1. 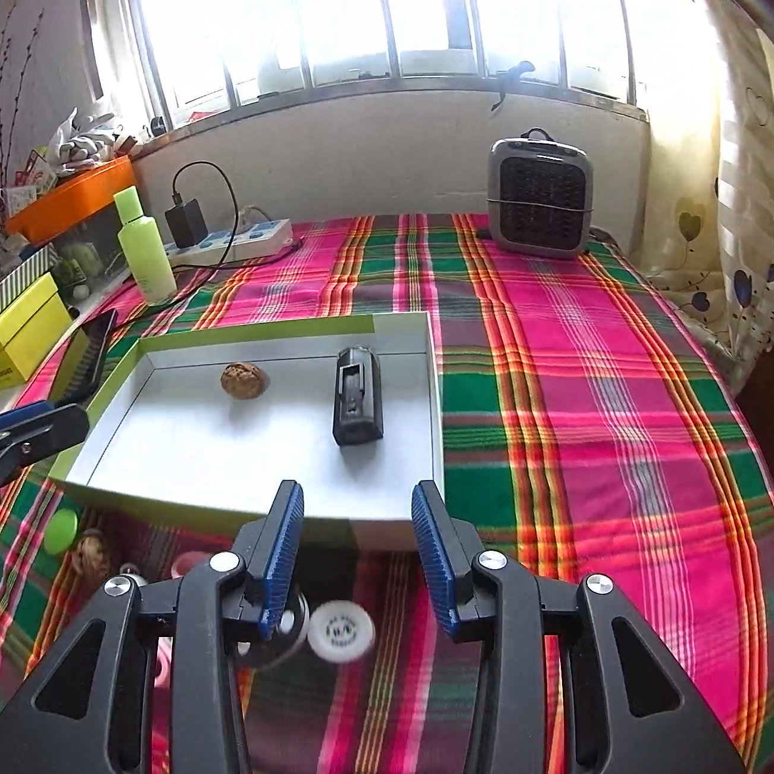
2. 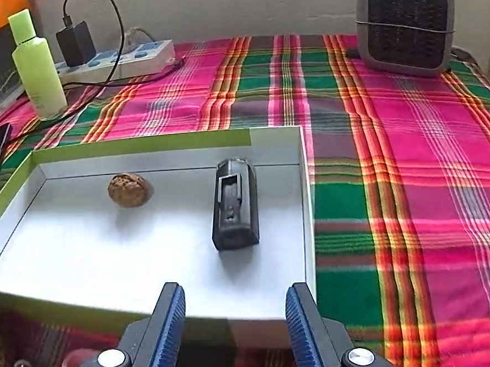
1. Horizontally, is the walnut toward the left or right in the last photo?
left
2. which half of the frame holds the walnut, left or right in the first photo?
left
